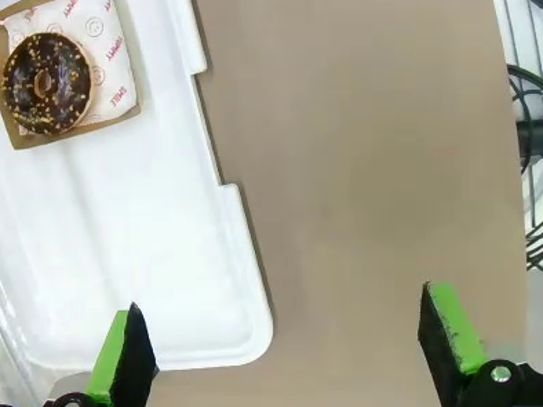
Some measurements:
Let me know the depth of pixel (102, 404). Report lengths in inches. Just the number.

4.0

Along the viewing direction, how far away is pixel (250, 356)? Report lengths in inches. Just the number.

18.6

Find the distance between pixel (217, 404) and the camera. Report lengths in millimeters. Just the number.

531

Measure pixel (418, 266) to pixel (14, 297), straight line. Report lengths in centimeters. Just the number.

43.2

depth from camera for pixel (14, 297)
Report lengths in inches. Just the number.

20.0

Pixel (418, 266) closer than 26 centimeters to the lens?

no

